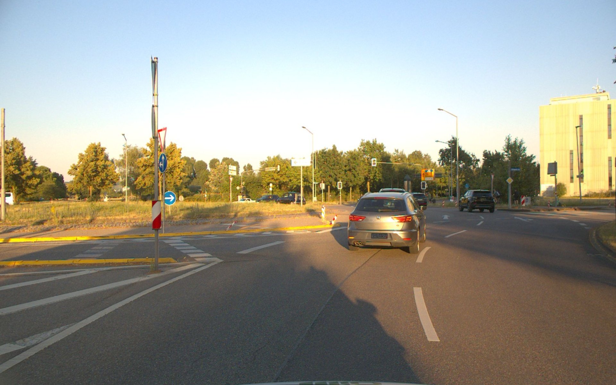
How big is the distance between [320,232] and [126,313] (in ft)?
38.6

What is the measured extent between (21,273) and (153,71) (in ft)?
13.1

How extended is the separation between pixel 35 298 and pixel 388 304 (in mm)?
4728

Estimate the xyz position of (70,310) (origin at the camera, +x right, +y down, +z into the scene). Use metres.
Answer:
(-2.97, 1.41, 6.36)

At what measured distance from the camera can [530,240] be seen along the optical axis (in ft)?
51.6

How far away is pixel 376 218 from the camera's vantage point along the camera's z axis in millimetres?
11724

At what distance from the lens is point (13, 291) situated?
23.4 ft

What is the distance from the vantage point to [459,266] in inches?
413

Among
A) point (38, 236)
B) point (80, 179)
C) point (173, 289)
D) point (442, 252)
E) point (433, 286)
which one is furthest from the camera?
point (80, 179)

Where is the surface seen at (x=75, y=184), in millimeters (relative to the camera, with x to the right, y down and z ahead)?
(-35224, -611, 76835)

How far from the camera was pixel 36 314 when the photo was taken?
20.0 feet

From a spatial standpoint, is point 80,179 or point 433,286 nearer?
point 433,286

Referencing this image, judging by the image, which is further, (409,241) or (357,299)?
(409,241)

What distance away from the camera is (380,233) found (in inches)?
457

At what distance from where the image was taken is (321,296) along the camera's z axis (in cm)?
734

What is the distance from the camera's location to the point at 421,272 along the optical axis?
979cm

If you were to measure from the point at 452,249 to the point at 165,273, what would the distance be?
7558 millimetres

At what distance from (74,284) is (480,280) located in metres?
6.64

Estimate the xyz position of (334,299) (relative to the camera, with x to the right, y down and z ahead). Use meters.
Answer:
(0.30, 1.46, 7.24)

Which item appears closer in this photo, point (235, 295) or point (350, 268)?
point (235, 295)

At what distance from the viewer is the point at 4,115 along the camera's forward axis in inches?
763

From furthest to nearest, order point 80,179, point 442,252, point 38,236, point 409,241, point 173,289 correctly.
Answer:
point 80,179, point 38,236, point 442,252, point 409,241, point 173,289

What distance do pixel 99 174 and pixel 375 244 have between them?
73.8 metres
